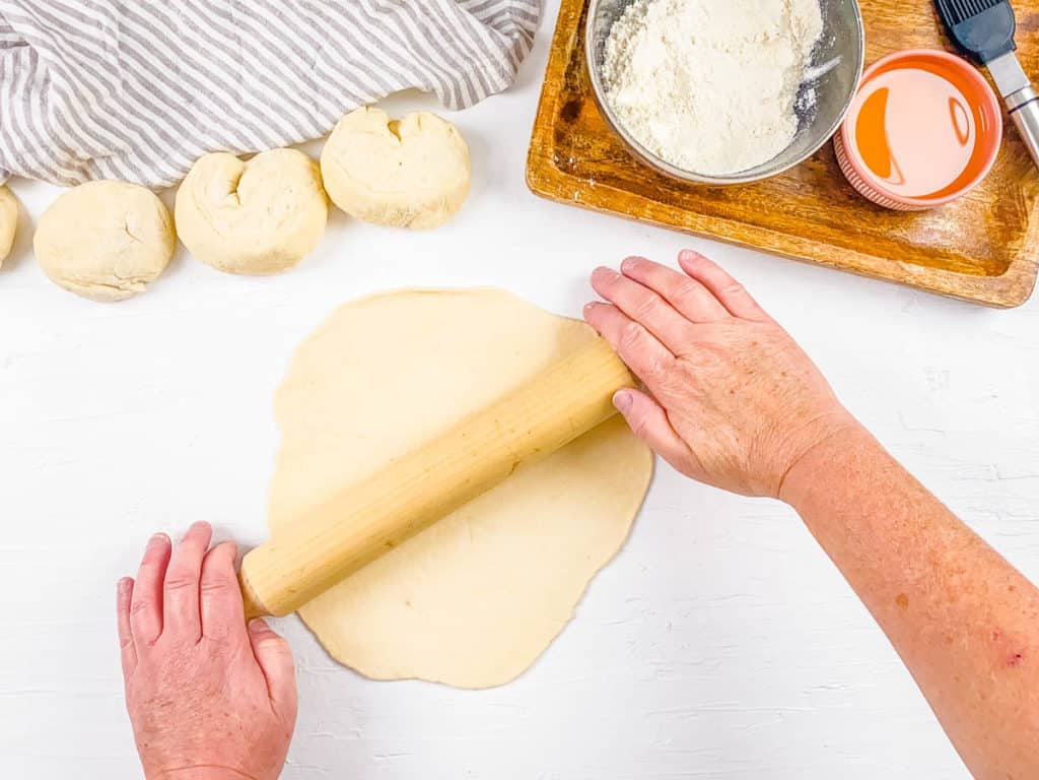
- the small orange bowl seen at 918,130 depth from viewpoint: 0.850 m.
- viewer distance to the round flattened dough seen at 488,539: 0.854 m.
- range to the dimpled dough ball seen at 396,169: 0.830 m.
- the wooden rolling pin seen at 432,481 ↔ the dough ball seen at 253,210 distance: 0.217 m.
